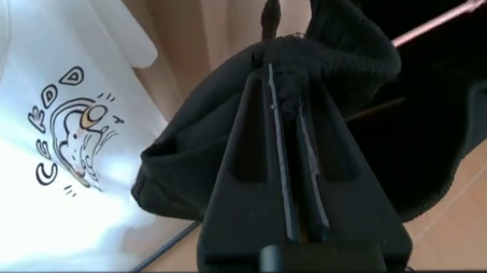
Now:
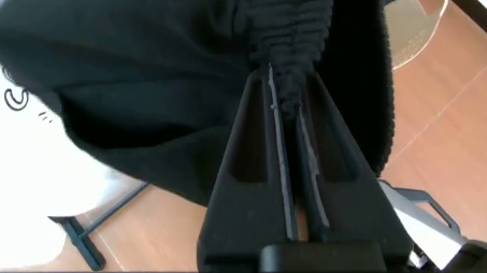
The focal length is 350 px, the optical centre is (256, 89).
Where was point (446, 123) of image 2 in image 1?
[468, 201]
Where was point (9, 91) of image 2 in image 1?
[40, 166]
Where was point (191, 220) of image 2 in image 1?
out of view
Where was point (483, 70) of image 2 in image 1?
out of view
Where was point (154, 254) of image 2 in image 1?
out of view
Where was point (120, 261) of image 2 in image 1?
out of view
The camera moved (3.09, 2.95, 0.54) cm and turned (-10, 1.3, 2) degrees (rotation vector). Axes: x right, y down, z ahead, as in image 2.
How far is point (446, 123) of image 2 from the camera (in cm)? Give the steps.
Match in image 1: (468, 201)
Lens distortion: small
Corrected for the turn = (468, 201) rotated by (10, -1.3, -2) degrees = (452, 129)
Disparity in x = 452 - 446 = 6 px, too small to triangulate
Depth by eye ≈ 134.5 cm
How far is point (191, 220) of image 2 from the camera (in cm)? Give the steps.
Match in image 1: out of view, so can't triangulate
Depth by eye ≈ 122.2 cm
